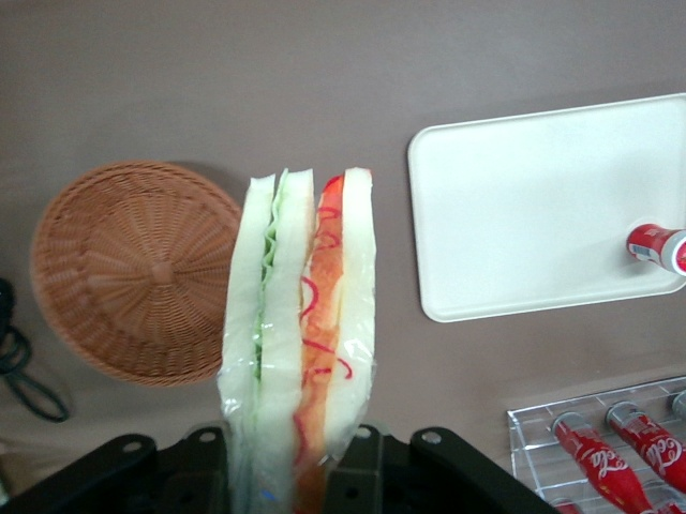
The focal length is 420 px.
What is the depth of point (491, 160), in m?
0.54
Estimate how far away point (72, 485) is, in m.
0.09
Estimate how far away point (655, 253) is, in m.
0.52
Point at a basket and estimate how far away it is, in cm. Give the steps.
Location: (134, 241)
Endpoints: (116, 377), (146, 161)
Size in pixels = √((146 - 116)² + (377 - 161)²) = 218 px
Physical size ≈ 28.5 cm
Distance = focal length · physical size / size in pixels = 420 · 28.5 / 218 = 54.9 cm
